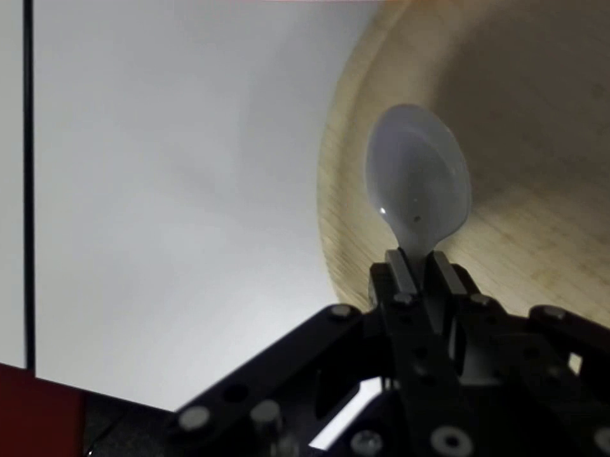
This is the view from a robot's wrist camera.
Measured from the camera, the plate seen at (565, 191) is twenty centimetres away.
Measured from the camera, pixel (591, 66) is nineteen centimetres away.
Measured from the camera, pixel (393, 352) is ten centimetres away.
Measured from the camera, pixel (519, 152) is twenty centimetres away.
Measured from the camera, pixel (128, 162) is twenty-seven centimetres away.
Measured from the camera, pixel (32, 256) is thirty centimetres away.
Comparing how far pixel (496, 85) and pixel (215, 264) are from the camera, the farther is pixel (215, 264).
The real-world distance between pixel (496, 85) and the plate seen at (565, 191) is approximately six centimetres.
